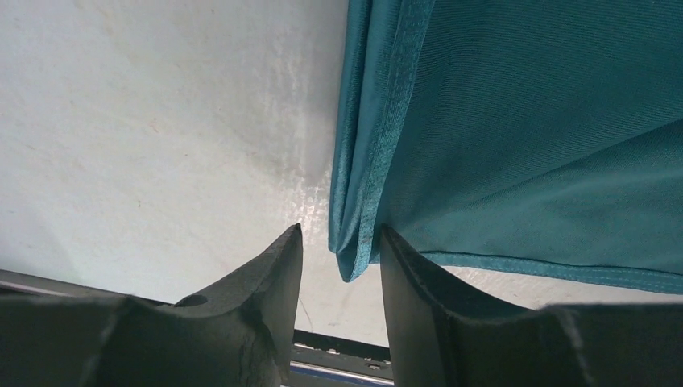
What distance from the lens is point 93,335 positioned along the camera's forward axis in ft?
0.10

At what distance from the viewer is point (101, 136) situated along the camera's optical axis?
0.475 ft

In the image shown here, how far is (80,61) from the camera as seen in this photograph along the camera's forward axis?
0.12 metres

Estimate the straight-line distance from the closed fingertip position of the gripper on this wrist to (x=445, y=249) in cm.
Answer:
5.5

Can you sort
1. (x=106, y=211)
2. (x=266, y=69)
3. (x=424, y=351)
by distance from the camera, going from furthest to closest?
(x=106, y=211) > (x=266, y=69) > (x=424, y=351)

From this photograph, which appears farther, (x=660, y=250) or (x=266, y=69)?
(x=660, y=250)

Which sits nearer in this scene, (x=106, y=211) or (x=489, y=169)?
(x=489, y=169)

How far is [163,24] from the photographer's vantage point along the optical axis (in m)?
0.11

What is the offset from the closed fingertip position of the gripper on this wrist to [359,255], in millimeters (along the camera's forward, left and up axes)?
(7, -8, -11)

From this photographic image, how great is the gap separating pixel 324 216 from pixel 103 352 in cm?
13.7

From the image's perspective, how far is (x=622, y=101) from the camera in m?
0.10

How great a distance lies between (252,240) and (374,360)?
0.18 metres

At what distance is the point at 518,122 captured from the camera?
0.377 ft

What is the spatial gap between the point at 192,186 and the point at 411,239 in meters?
0.11

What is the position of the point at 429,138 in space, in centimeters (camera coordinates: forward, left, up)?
(12.3, -3.0, 2.0)

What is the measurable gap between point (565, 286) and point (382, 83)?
162mm

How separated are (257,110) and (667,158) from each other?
0.14m

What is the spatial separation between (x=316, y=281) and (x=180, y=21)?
0.15 m

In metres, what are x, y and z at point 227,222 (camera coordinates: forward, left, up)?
(0.178, 0.060, -0.015)

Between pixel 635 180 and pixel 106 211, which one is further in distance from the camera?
pixel 106 211

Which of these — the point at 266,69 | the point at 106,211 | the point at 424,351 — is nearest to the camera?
the point at 424,351

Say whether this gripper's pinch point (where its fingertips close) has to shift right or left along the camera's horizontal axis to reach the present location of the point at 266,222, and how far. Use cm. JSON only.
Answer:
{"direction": "left", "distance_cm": 3.8}

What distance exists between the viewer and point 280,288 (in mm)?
92

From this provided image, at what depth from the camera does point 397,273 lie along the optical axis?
10.0 centimetres

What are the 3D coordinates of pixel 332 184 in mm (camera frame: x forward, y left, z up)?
(145, 5, 4)

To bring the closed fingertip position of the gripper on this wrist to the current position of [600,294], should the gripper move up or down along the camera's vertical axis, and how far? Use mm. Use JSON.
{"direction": "down", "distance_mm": 39}

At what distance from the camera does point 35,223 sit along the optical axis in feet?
0.66
